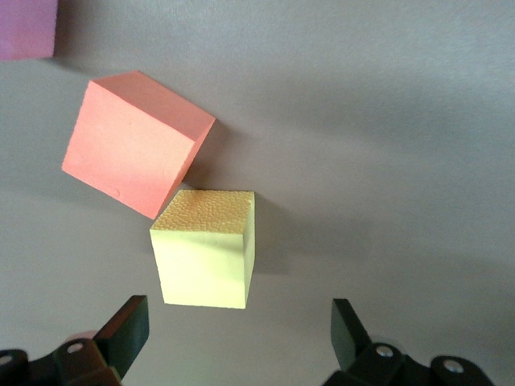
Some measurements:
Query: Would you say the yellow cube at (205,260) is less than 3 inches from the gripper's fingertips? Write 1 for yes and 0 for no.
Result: 1
